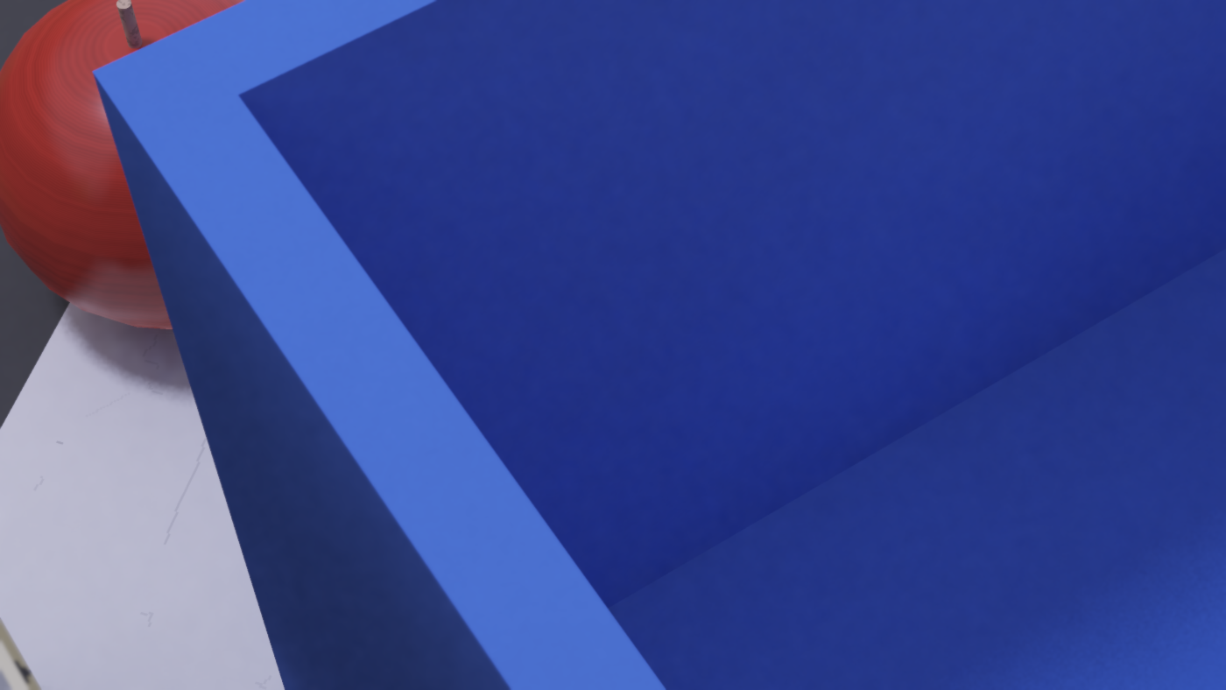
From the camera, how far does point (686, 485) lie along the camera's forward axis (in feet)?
1.240

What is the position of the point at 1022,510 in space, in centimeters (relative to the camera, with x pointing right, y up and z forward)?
(7.3, -2.9, 40.6)

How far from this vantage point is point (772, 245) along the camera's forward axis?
33.5 cm

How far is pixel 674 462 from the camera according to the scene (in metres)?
0.369

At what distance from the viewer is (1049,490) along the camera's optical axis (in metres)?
0.408

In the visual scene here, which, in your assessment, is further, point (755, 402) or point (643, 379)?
point (755, 402)

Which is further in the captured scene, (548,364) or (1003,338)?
(1003,338)

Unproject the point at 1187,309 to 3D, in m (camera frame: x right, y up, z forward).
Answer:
(0.108, 0.007, 0.429)

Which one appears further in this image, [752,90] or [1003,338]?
[1003,338]

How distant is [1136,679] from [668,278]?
0.122m

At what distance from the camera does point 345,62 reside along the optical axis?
0.250 metres

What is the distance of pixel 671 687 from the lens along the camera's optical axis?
15.25 inches

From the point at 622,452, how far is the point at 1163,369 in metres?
0.121

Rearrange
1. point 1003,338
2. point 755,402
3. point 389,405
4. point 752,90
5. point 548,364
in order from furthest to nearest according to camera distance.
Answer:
point 1003,338 > point 755,402 > point 548,364 > point 752,90 > point 389,405

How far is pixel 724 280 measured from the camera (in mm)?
335

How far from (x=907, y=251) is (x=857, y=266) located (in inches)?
0.42

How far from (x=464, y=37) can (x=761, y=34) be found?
0.050 meters

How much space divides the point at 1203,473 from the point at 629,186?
0.156m

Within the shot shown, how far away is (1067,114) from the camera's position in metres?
0.358

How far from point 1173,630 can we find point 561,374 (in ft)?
0.428

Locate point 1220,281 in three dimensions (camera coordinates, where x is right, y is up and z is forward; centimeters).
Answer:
(11.5, 1.2, 43.3)

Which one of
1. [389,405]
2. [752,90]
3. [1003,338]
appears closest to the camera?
[389,405]

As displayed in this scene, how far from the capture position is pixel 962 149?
1.138 feet
